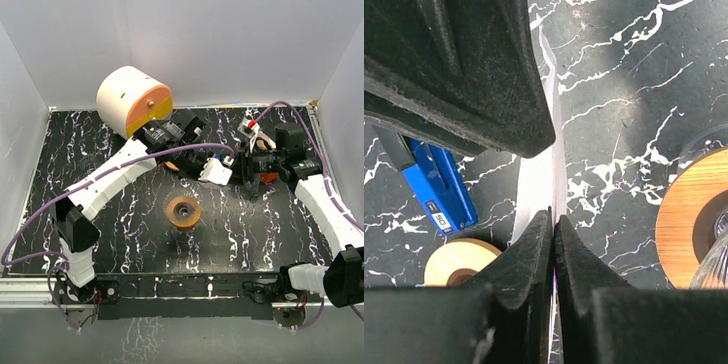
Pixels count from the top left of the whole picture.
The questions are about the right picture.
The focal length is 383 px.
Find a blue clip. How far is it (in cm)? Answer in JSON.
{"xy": [440, 195], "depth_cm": 38.9}
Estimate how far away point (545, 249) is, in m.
0.10
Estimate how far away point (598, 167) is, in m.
0.36
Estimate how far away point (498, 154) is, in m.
0.40
